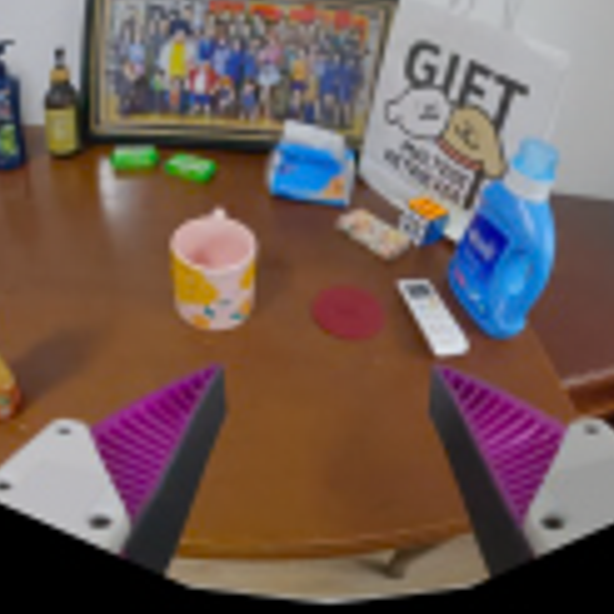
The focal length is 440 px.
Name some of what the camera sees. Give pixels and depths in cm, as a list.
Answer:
- white gift bag (446, 132): 61.4 cm
- red coaster (351, 307): 55.7 cm
- tissue pack (307, 162): 69.4 cm
- white remote (436, 311): 54.8 cm
- blue jug-like container (511, 262): 50.3 cm
- round wooden table (72, 401): 39.7 cm

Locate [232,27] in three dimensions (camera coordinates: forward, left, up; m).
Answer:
(0.675, 0.148, 0.504)

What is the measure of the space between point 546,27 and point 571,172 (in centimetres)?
44.1

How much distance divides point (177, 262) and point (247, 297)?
0.09 metres

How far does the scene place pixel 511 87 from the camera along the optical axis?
499mm

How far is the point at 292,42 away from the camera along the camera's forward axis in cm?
70.8

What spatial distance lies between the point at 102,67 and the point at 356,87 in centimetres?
51.4

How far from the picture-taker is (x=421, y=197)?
67.0 cm

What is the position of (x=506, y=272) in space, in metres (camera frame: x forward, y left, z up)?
(0.515, -0.253, 0.036)

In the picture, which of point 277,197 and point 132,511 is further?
point 277,197

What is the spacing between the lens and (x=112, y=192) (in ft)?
2.17

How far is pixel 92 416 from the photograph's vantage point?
0.39m

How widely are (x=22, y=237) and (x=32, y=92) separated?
0.45m

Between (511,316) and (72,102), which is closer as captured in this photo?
(511,316)

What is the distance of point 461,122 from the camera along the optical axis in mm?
587

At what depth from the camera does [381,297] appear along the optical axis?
58.0 cm

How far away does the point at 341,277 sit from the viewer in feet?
1.97

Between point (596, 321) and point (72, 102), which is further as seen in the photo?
point (596, 321)
